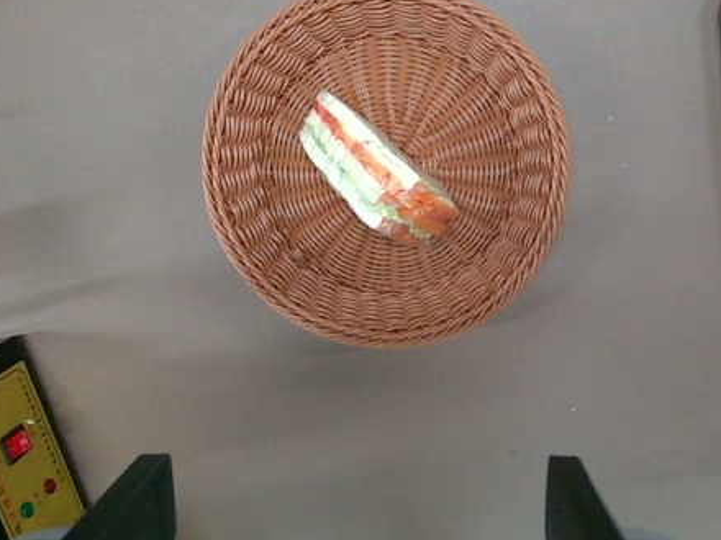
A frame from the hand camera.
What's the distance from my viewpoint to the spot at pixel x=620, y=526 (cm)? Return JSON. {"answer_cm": 62.7}
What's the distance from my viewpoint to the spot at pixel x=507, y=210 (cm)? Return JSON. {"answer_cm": 54.0}
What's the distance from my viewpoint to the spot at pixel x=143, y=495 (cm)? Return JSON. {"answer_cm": 13.6}
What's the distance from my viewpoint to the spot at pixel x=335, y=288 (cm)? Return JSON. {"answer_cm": 56.7}
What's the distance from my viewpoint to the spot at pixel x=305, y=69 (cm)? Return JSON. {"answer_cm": 53.1}
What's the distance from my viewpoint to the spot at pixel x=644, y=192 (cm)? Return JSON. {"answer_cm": 54.2}
